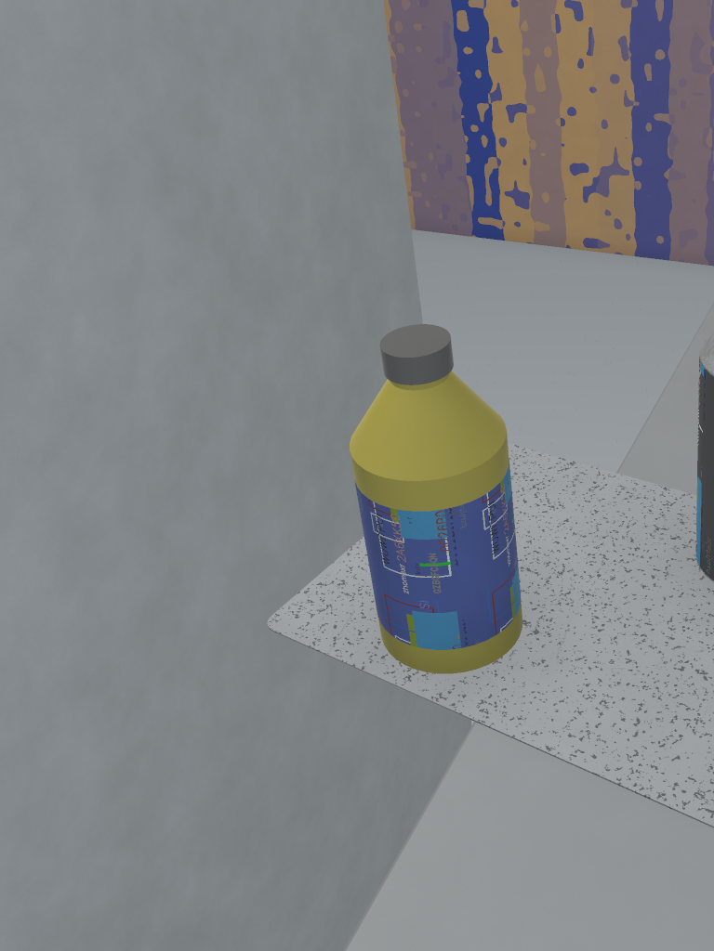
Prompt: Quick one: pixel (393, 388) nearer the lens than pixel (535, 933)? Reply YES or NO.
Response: NO

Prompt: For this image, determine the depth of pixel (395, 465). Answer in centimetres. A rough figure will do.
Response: 50 cm

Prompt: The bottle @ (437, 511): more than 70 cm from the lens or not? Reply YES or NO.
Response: NO

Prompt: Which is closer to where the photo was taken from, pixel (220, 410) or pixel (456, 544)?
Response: Pixel (456, 544)

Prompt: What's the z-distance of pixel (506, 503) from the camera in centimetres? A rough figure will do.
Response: 53 cm

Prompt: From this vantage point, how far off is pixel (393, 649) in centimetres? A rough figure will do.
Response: 57 cm

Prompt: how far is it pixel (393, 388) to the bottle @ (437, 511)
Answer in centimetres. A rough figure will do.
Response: 6 cm

